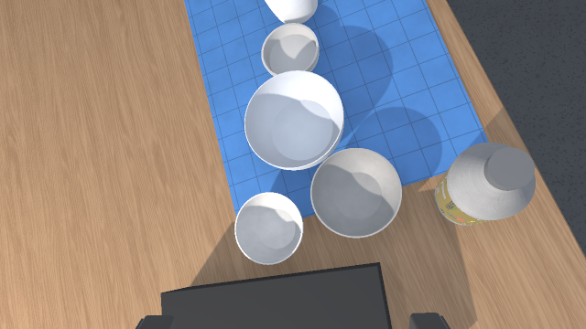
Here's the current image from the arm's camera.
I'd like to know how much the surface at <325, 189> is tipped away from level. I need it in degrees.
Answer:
43 deg
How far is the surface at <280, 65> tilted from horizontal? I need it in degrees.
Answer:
0 deg
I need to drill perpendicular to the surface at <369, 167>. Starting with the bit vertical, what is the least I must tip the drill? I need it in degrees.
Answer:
39 deg
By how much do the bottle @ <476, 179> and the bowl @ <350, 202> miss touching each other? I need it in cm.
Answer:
3.8 cm
